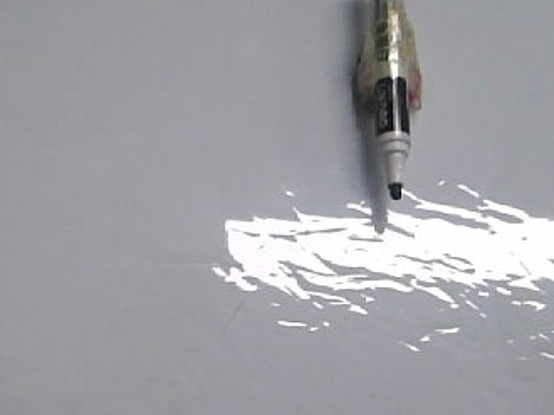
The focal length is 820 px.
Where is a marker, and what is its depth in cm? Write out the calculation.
Pixel: (388, 71)
Edges: (358, 68), (418, 68)
Size in pixels = 418 − 358 = 60 px
Actual size ≈ 2.7 cm
Depth = focal length × actual size / size in pixels = 820 × 2.7 / 60 = 36.9 cm
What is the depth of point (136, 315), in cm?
33.5
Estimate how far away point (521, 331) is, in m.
0.341
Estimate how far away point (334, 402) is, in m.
0.323
